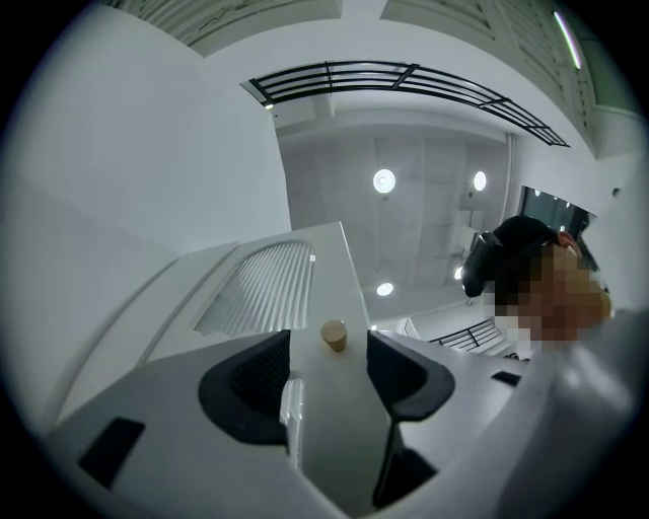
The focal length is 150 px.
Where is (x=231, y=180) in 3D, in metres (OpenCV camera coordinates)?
(-0.559, -0.450, 0.760)

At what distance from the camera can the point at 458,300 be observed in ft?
17.572

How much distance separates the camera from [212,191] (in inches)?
23.76

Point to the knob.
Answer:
[334, 336]

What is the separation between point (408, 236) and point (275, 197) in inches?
186.95

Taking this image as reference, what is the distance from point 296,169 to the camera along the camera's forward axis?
3.974m

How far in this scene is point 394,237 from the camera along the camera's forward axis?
491.9cm

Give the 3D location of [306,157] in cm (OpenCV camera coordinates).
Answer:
(-56.4, -276.5, 377.9)

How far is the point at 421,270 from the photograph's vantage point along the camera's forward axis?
5.502 m

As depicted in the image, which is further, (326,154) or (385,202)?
(385,202)

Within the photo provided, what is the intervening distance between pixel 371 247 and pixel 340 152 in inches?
123.60

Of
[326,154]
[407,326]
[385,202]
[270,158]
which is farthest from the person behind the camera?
[407,326]

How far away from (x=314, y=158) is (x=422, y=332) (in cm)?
692.5

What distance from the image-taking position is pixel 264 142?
1232 mm

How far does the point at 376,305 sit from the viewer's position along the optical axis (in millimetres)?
5963

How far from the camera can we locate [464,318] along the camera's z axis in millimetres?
4734

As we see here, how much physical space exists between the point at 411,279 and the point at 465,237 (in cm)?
257.9

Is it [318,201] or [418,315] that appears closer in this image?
[318,201]
